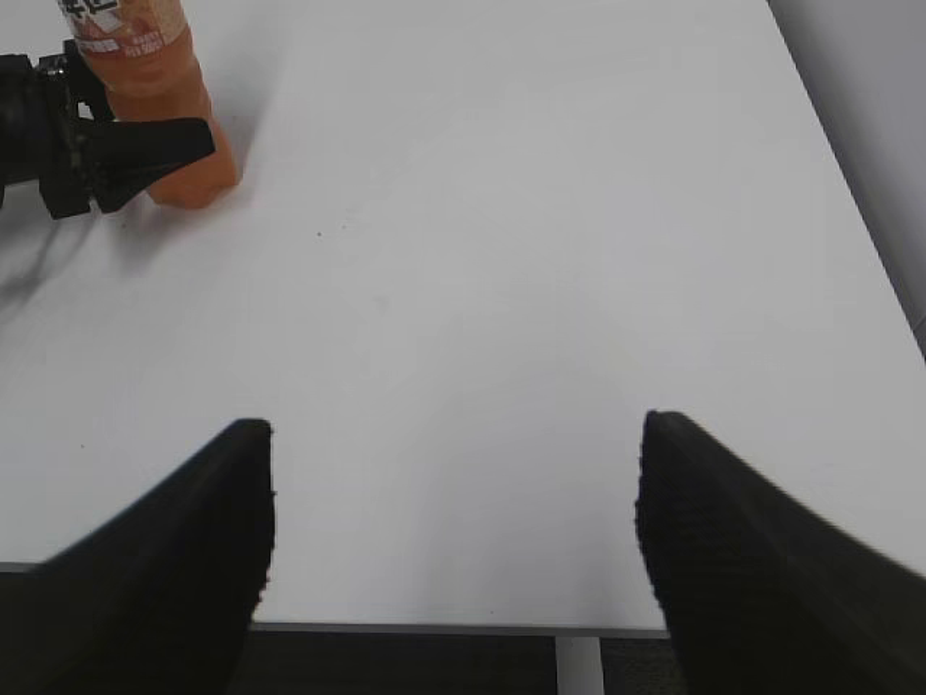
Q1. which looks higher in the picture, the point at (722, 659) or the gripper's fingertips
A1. the gripper's fingertips

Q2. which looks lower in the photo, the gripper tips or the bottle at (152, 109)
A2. the gripper tips

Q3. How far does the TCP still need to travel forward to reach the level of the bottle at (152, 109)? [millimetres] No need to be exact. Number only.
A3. 329

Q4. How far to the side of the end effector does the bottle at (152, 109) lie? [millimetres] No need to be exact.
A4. left by 170

